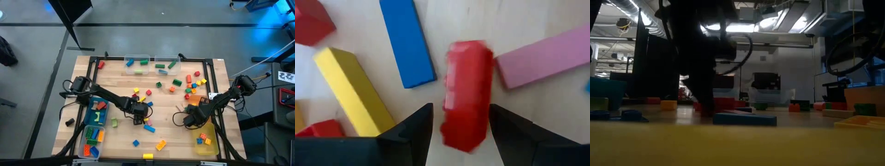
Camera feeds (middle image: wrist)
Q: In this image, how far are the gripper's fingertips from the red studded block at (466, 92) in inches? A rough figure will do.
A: Looks like 1 inch.
